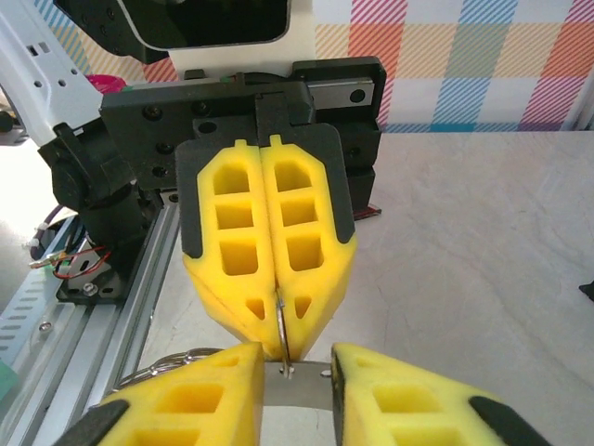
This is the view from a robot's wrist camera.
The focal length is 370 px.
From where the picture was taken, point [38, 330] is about 342 mm away.
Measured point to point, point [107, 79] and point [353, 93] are 505 mm apart.
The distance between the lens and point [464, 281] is 390 mm.
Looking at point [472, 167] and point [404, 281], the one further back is point [472, 167].
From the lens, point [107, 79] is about 524 mm away.
